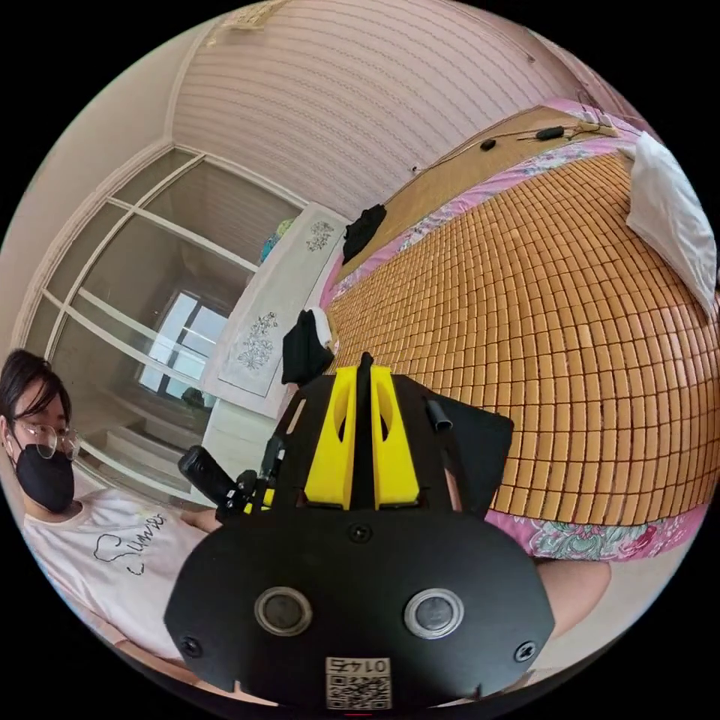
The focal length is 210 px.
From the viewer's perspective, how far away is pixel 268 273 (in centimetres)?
132.3

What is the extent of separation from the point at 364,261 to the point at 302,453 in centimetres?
126.0

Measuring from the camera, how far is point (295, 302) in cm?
139.8

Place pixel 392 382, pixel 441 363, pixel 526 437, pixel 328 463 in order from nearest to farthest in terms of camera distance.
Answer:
pixel 328 463, pixel 392 382, pixel 526 437, pixel 441 363

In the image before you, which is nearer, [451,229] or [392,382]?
[392,382]

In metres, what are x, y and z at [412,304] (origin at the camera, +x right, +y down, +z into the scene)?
(0.149, -0.188, 0.600)

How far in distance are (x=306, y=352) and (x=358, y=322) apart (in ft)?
0.836

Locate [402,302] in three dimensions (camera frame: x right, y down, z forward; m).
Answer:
(0.129, -0.209, 0.647)

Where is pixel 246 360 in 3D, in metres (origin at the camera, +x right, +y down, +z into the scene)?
(-0.732, -0.048, 1.214)

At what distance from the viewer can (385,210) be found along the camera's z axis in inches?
50.28

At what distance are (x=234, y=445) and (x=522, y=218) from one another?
180.6 cm

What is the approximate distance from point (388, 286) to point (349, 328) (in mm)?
250

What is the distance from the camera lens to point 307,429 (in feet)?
0.257

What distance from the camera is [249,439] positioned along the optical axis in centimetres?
129.6

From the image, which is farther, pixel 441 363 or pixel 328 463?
pixel 441 363

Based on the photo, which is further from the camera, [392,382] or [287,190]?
[287,190]

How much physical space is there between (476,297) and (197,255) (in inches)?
71.03

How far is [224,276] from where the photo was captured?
130.3 cm

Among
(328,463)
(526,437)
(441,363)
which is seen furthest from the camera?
(441,363)

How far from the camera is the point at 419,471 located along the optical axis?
64 mm

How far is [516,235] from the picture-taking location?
356 millimetres

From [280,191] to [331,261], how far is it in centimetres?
94.9

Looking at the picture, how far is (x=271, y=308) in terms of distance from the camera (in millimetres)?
1311
